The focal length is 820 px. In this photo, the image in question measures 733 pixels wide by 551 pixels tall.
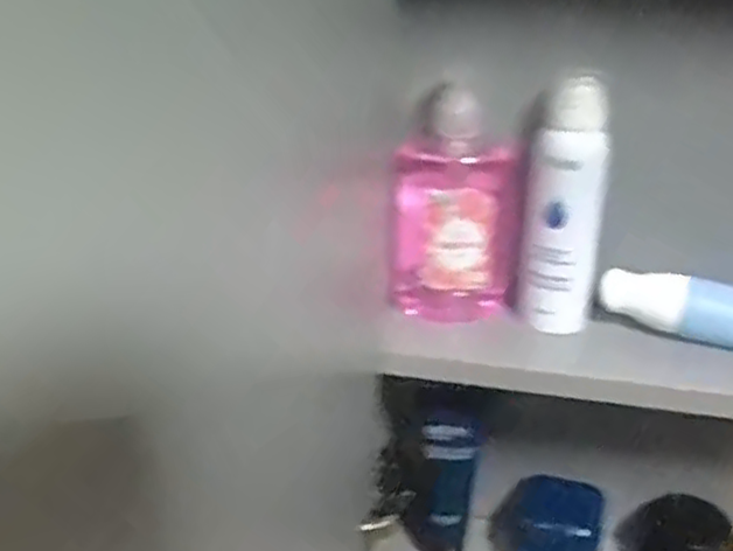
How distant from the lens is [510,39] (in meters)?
0.498

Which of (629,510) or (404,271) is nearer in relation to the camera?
(404,271)

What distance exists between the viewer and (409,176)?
512 millimetres

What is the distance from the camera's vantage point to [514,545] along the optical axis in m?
0.581

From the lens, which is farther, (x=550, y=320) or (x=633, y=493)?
(x=633, y=493)

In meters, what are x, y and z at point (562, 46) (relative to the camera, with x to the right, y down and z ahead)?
(0.109, -0.127, 0.459)

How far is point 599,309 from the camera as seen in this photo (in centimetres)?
51.7

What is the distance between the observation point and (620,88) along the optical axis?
45.0cm

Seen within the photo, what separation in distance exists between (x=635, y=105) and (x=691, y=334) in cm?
14.9

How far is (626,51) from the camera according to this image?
0.415 m

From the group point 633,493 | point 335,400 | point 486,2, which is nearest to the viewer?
point 486,2

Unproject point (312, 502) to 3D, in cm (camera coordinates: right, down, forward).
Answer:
(-4.4, 18.5, 66.9)

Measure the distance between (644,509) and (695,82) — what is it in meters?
0.332

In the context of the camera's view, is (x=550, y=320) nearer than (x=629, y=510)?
Yes

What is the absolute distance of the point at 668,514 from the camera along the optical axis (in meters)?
0.583

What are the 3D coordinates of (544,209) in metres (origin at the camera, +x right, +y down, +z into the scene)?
(0.106, -0.039, 0.488)

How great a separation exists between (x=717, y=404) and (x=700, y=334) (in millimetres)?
55

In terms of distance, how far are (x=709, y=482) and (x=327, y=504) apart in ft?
0.980

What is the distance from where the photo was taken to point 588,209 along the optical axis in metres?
0.483

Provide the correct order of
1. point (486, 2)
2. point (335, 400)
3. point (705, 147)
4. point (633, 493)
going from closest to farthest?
1. point (705, 147)
2. point (486, 2)
3. point (633, 493)
4. point (335, 400)

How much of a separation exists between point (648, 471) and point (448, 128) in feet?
0.944

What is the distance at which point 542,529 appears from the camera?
0.577 metres

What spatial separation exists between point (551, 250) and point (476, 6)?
6.04 inches
